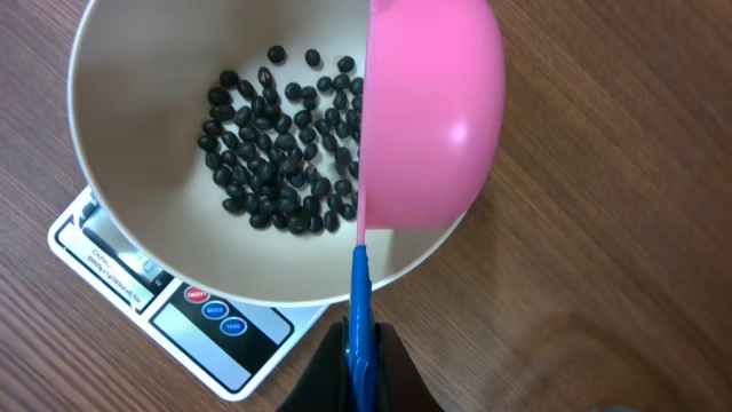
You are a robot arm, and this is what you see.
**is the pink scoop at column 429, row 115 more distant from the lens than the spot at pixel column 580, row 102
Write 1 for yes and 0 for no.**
0

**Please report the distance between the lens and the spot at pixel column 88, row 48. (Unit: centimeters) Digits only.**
14.1

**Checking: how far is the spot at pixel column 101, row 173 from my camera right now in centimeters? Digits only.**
14.1

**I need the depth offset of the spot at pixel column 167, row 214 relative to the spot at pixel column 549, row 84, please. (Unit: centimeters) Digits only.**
-10.9

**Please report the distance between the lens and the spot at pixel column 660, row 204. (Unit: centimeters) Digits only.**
27.6

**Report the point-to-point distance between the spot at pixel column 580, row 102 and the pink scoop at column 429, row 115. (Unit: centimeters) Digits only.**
24.0

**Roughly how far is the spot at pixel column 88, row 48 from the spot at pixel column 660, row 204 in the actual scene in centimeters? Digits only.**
36.1

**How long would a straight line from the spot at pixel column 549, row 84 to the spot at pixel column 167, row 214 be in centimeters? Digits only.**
26.6

